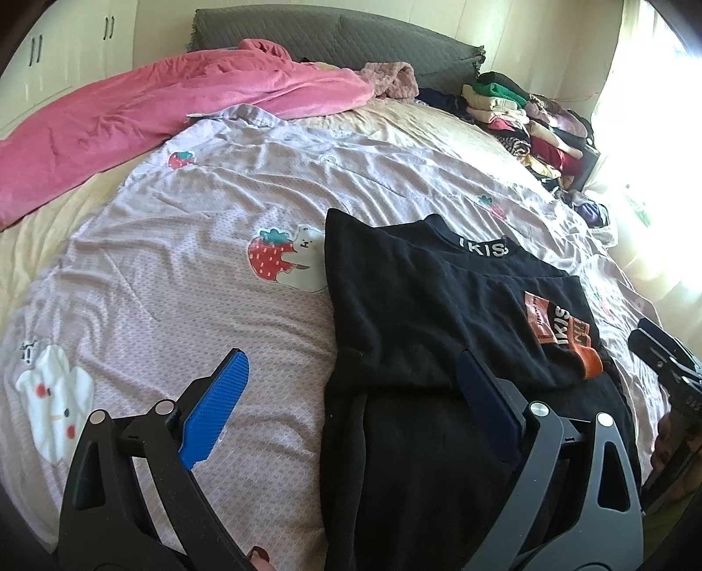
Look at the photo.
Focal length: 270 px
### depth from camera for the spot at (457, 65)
Roughly 1396mm.

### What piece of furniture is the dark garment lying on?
a bed

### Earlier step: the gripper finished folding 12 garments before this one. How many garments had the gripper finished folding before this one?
12 garments

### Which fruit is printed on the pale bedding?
strawberries

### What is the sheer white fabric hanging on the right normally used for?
covering a window

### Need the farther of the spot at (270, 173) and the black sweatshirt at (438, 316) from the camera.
The spot at (270, 173).

